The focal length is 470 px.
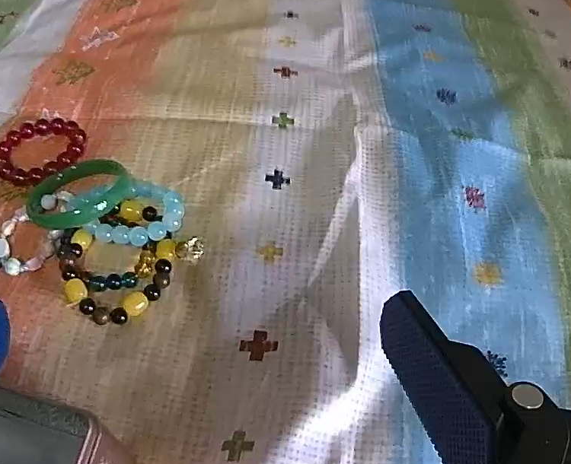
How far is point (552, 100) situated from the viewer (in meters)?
0.394

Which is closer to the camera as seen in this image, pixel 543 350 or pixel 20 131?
pixel 543 350

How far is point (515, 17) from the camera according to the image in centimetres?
49.8

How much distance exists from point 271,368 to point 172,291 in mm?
72

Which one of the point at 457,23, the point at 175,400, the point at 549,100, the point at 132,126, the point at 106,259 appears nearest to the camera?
the point at 175,400

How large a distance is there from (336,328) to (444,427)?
160mm

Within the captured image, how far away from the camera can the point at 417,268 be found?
274 mm

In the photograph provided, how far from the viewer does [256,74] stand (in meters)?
0.374

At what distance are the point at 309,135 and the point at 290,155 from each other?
1.00 inches

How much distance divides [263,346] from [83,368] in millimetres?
96

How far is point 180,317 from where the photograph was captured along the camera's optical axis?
0.819 feet

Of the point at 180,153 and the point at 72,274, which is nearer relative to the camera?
the point at 72,274

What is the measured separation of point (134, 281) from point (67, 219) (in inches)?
2.16

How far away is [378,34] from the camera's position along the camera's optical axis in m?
0.429

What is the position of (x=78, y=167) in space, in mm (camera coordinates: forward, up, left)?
(304, 44, 145)

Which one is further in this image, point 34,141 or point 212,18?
point 212,18

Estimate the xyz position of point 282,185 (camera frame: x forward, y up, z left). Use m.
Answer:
(0.306, 0.030, 0.002)

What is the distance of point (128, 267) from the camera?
0.268m

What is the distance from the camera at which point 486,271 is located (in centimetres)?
27.6

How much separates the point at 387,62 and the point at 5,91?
350 mm

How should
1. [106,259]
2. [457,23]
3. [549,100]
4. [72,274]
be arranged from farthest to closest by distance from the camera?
[457,23] > [549,100] > [106,259] > [72,274]

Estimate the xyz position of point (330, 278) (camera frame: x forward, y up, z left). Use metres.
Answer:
(0.266, -0.027, -0.026)

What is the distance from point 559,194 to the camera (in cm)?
32.0
